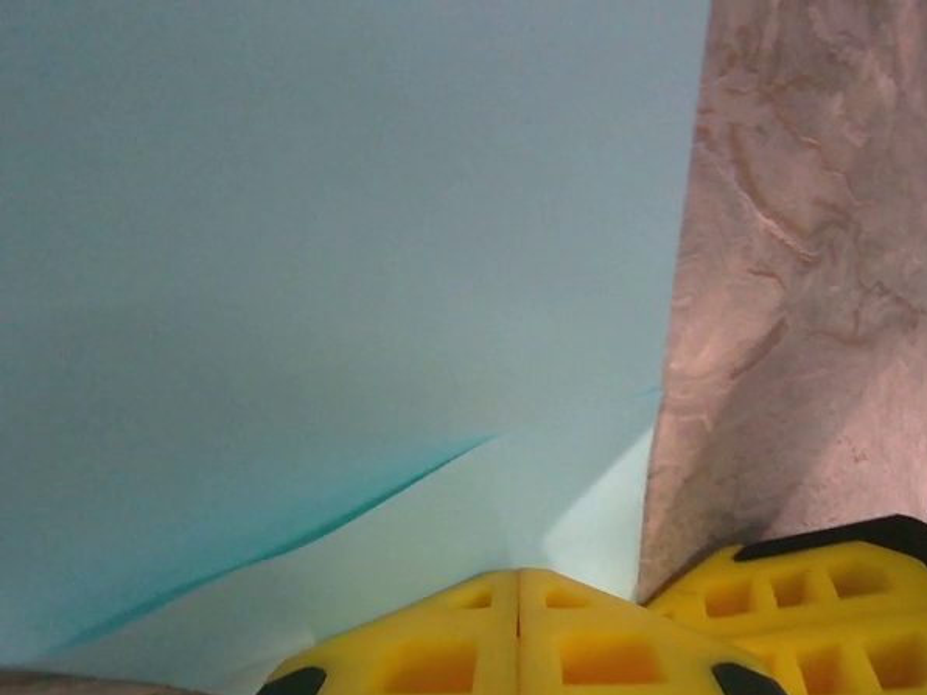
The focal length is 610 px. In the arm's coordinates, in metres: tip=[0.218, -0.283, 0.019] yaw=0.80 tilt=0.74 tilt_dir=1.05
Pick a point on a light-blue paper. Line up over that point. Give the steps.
Light-blue paper: pixel (336, 255)
Going straight down, the gripper lands at: (490, 586)
Gap right in the image ≈ -0.023 m
Gap up in the image ≈ 0.053 m
Image right, in the arm's axes = (cos(yaw), sin(yaw)) = (cos(0.80), sin(0.80)) = (0.697, 0.717)
Image up, in the arm's axes = (-sin(yaw), cos(yaw)) = (-0.717, 0.697)
Move = gap right × image right + gap up × image up = -0.023 × (0.697, 0.717) + 0.053 × (-0.717, 0.697) = (-0.054, 0.020) m
Target = tip + move = (0.218, -0.283) + (-0.054, 0.020) = (0.164, -0.263) m
Length of the move = √((-0.054)² + 0.020²) = 0.058 m
Lined up already (within 0.02 m)? 0.058 ≥ 0.02, so no
